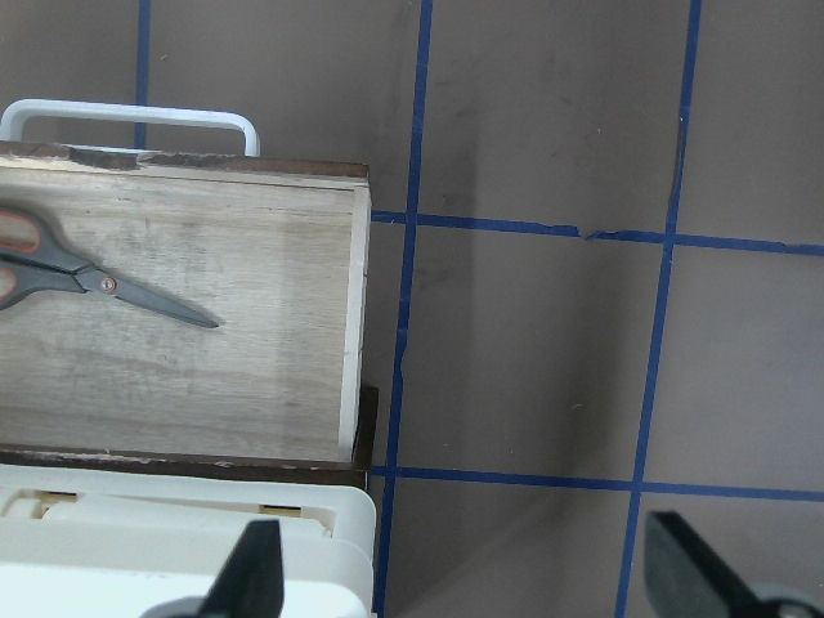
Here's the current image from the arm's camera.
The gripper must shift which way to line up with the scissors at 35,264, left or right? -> left
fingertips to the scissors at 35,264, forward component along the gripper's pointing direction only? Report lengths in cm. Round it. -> 26
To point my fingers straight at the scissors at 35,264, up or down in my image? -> up
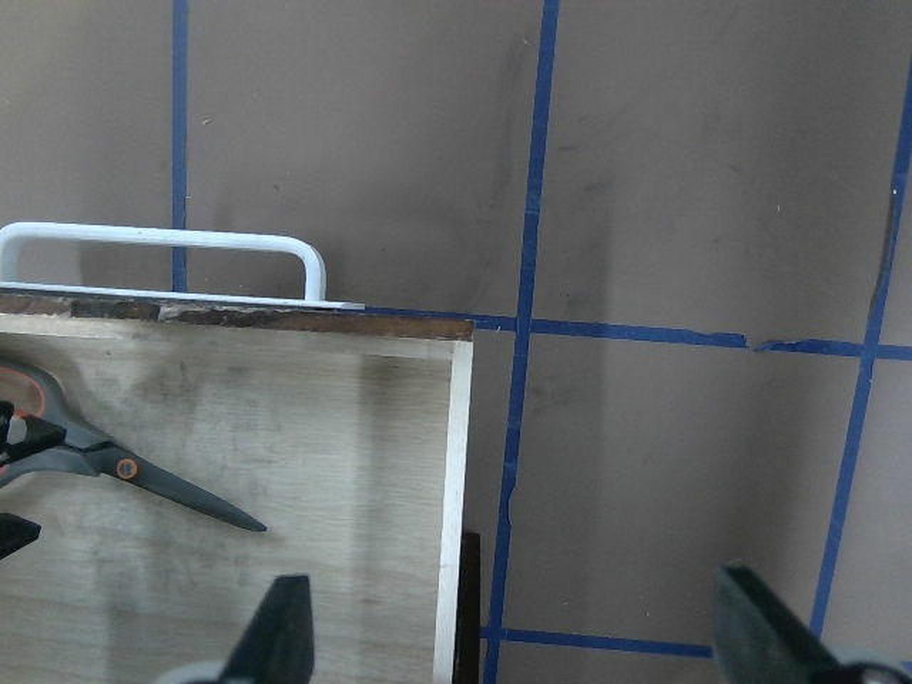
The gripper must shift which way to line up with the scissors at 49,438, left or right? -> left
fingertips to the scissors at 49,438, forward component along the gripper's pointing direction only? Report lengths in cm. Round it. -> 16
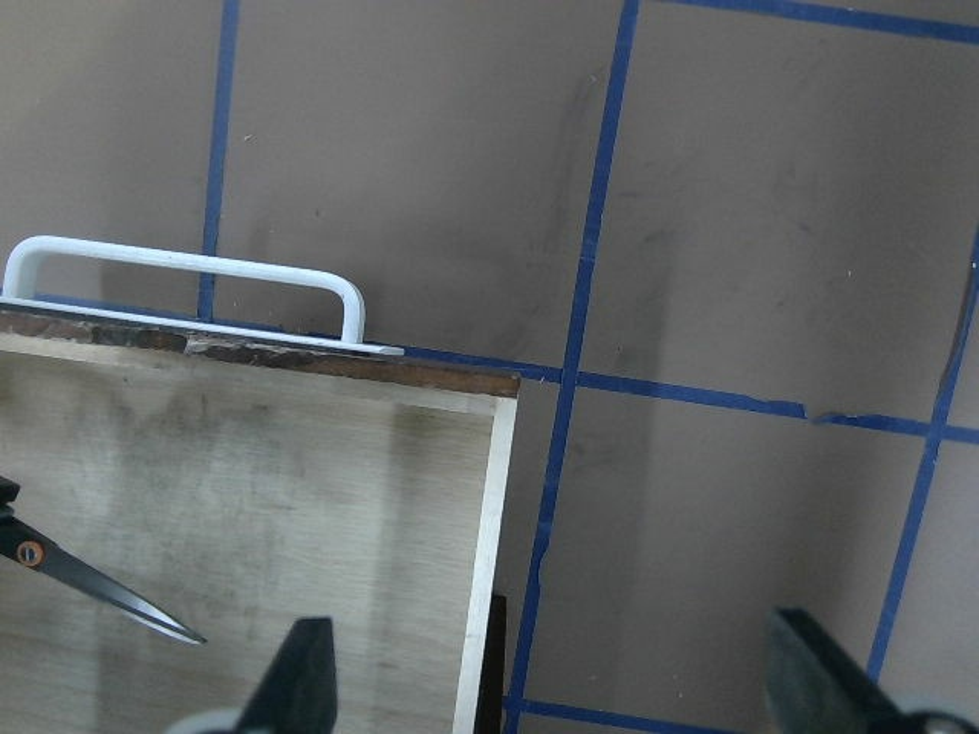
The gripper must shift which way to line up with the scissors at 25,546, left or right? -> left
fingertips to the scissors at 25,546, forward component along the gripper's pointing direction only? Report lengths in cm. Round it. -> 12
